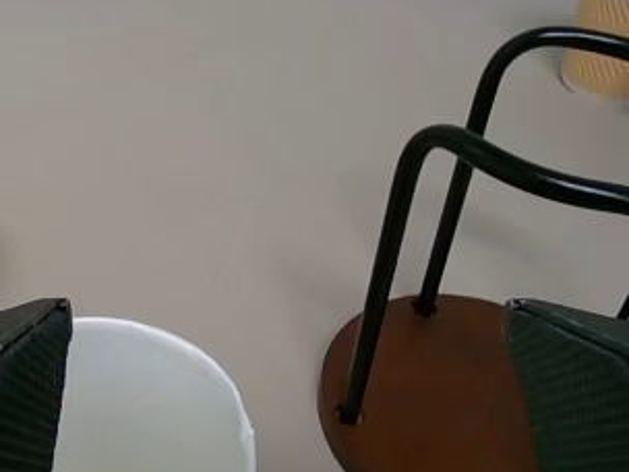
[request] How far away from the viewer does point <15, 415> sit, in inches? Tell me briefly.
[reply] Its depth is about 3.0 inches.
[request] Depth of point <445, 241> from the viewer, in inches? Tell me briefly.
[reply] 11.4 inches.
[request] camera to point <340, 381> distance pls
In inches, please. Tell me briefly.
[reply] Estimated at 11.0 inches.
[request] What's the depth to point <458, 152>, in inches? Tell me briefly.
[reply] Maybe 7.5 inches.
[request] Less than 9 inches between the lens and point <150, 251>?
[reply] Nope.
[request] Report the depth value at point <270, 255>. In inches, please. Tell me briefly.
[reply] Roughly 13.4 inches.
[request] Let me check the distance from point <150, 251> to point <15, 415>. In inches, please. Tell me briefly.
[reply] Approximately 10.4 inches.
